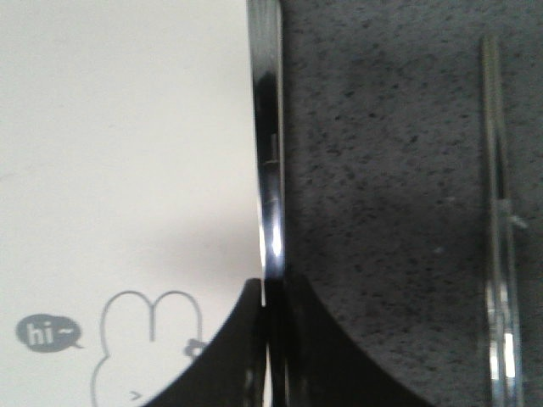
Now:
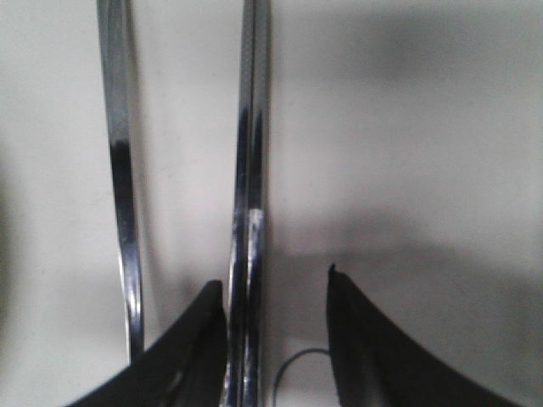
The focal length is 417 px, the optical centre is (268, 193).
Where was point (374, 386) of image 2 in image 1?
on the gripper
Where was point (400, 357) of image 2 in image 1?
on the gripper
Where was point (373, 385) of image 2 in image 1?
on the gripper
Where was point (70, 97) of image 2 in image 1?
out of view
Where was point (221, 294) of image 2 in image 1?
on the gripper
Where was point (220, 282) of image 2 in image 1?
on the gripper
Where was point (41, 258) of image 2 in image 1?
out of view
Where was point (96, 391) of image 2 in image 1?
on the gripper
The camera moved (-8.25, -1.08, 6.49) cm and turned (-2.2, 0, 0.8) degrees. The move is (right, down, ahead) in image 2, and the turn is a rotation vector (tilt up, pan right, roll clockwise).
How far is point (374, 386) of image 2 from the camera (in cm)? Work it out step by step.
In image 1: it moves with the camera, so can't triangulate
Estimated depth ≈ 6.9 cm
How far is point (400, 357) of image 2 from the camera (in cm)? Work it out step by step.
In image 1: it moves with the camera, so can't triangulate
Estimated depth ≈ 7.4 cm
